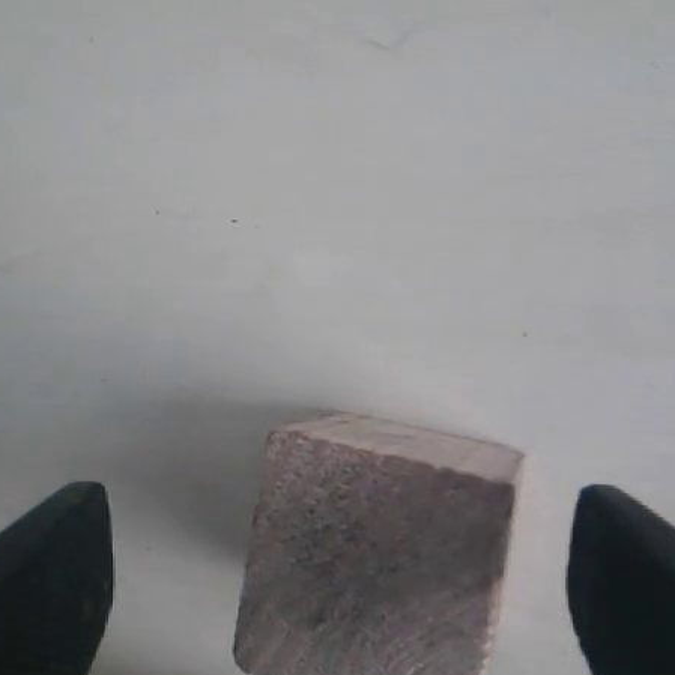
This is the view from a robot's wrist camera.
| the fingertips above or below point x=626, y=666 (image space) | above |
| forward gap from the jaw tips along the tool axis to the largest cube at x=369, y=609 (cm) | 1 |
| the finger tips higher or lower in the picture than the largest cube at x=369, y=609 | higher |
